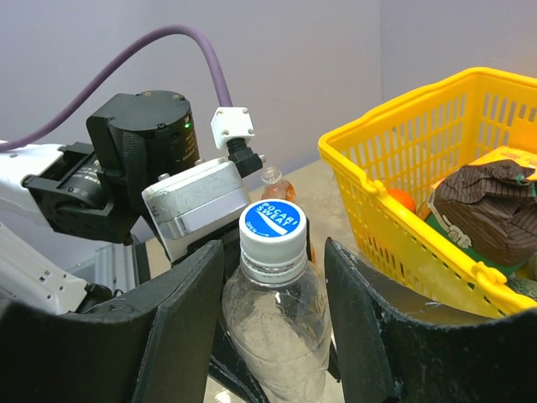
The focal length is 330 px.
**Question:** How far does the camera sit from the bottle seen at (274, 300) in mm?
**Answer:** 149 millimeters, roughly.

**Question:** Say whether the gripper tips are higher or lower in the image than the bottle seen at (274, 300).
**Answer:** In the image, the gripper tips appear higher than the bottle seen at (274, 300).

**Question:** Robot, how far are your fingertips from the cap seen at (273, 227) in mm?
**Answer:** Close to 15 millimeters.

